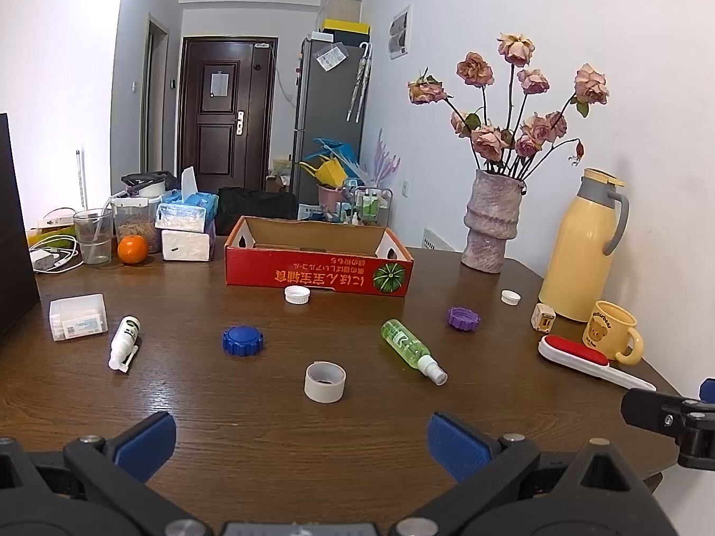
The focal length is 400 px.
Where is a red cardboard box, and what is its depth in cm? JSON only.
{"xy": [276, 253], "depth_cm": 66.1}
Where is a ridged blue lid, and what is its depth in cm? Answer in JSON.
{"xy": [244, 339], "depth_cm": 50.2}
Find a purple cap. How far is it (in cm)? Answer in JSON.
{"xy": [462, 318], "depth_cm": 61.0}
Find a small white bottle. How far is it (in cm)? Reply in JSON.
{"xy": [123, 349], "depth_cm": 45.0}
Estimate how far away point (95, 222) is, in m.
0.688
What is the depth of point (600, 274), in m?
0.637
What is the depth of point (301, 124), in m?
3.063
